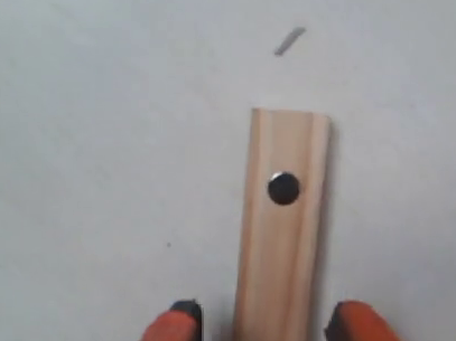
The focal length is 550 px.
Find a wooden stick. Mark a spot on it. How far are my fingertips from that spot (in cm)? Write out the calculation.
Where the fingertips would meet: pixel (270, 340), depth ≈ 12.0 cm
Wooden stick: pixel (288, 140), depth ≈ 11.7 cm
Forward = object depth − fingertip depth = 11.7 − 12.0 = -0.3 cm
Right of the fingertips ≈ 0.4 cm
Down from the fingertips ≈ -4.3 cm
Total distance = √(forward² + right² + down²) = √((-0.3)² + 0.4² + (-4.3)²) = 4.3 cm
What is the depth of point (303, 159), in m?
0.117
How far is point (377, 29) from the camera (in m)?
0.121
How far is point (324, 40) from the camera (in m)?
0.121
